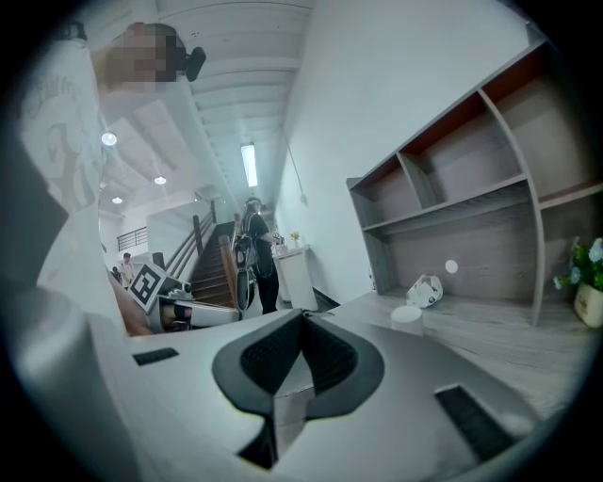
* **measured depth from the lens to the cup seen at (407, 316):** 28.9 centimeters.
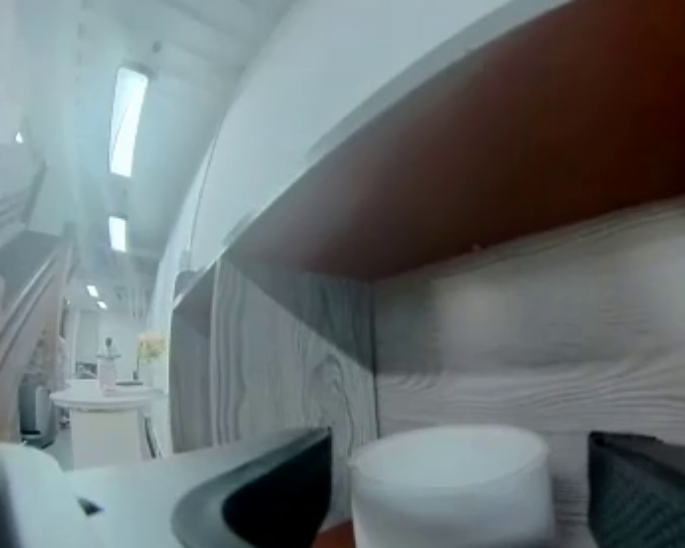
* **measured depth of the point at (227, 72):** 195.3 centimeters.
